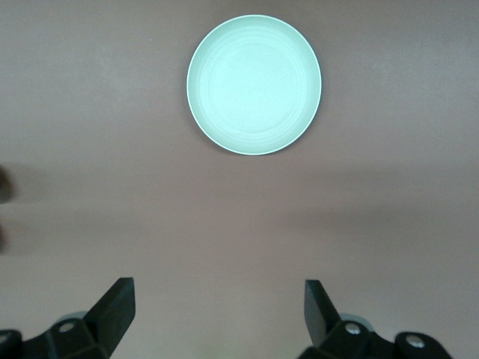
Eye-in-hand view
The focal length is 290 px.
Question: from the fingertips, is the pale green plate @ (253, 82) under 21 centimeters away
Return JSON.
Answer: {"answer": false}

